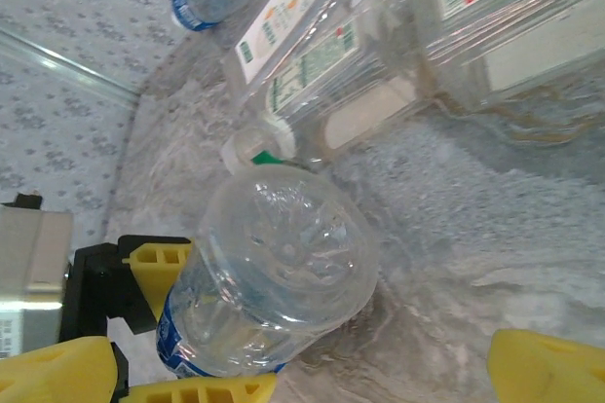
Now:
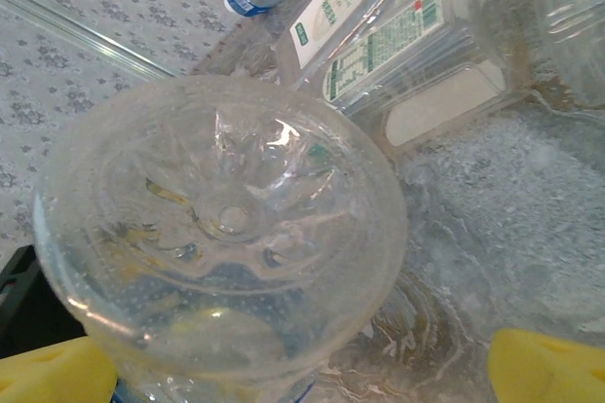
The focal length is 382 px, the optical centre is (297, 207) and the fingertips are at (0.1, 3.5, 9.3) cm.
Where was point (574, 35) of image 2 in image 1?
[446, 61]
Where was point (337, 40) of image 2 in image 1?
[277, 59]
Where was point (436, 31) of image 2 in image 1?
[353, 55]
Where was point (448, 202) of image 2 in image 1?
[377, 194]
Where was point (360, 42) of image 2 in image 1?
[295, 62]
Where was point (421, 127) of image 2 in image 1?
[353, 132]
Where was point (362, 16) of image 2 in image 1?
[297, 37]
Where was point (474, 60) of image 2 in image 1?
[385, 78]
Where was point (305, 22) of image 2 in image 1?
[249, 41]
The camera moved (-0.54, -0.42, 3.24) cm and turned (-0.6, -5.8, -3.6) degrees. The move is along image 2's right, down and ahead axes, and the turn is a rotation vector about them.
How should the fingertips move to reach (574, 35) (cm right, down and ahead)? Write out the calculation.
In image 1: (446, 61)
Lens distortion: small
Corrected for the turn = (446, 61) rotated by (0.6, 5.8, 3.6) degrees = (503, 61)
Parallax in x = 503 - 574 = -71 px
Pixels from centre = 503 - 297 = 206 px
Depth = (focal length * move right - pixels from centre * move ahead) / parallax = (382 * (-0.54) - 206 * 3.24) / (-71) = (-206.28 - 667.44) / (-71) = -873.72 / (-71) = 12.3 cm
Right of the camera = (x - centre x) * depth / focal length = (574 - 297) * 12.3 / 382 = 8.9 cm
Down from the camera = (y - centre y) * depth / focal length = (35 - 207) * 12.3 / 382 = -5.5 cm
From the fingertips = (right, down, depth) - fingertips = (8.9, -5.5, 12.3) - (0.1, 3.5, 9.3) = (8.8, -9.0, 3.0) cm
Would closing now pinch that exact spot? no
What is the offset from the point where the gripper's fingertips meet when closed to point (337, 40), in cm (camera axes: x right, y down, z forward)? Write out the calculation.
In image 1: (277, 59)
Lens distortion: small
Corrected for the turn = (277, 59) rotated by (0.6, 5.8, 3.6) degrees = (325, 54)
Parallax in y = 54 - 40 = 14 px
Pixels from centre = 54 - 207 = -153 px
Depth = (focal length * move down - pixels from centre * move ahead) / parallax = (382 * (-0.42) - (-153) * 3.24) / 14 = (-160.44 - (-495.72)) / 14 = 335.28 / 14 = 23.9 cm
Right of the camera = (x - centre x) * depth / focal length = (337 - 297) * 23.9 / 382 = 2.5 cm
Down from the camera = (y - centre y) * depth / focal length = (40 - 207) * 23.9 / 382 = -10.4 cm
From the fingertips = (right, down, depth) - fingertips = (2.5, -10.4, 23.9) - (0.1, 3.5, 9.3) = (2.4, -13.9, 14.6) cm
Would closing now pinch that exact spot? no
